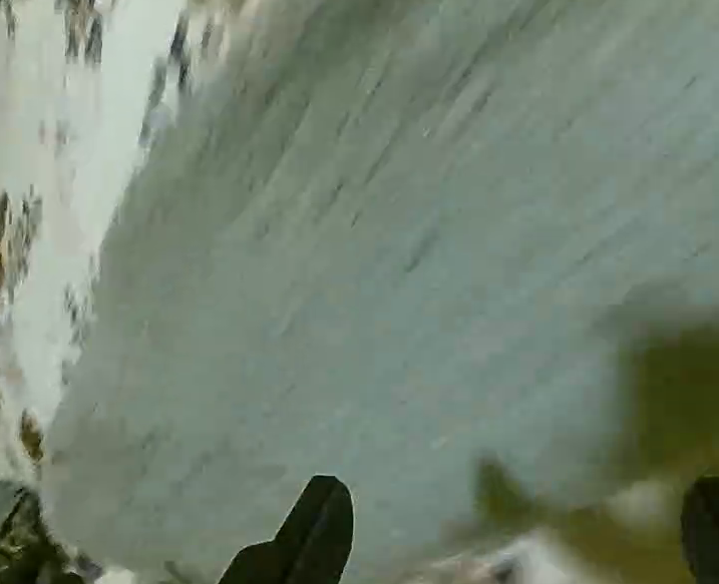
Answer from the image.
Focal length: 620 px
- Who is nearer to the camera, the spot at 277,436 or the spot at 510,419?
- The spot at 510,419
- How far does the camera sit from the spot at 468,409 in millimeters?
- 186 millimetres
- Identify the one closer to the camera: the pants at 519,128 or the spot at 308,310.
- The pants at 519,128
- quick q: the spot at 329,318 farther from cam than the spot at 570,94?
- Yes
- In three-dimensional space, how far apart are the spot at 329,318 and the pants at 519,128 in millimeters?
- 102 millimetres
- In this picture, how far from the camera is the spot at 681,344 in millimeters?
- 135 millimetres
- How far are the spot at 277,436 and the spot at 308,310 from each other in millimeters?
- 65 millimetres
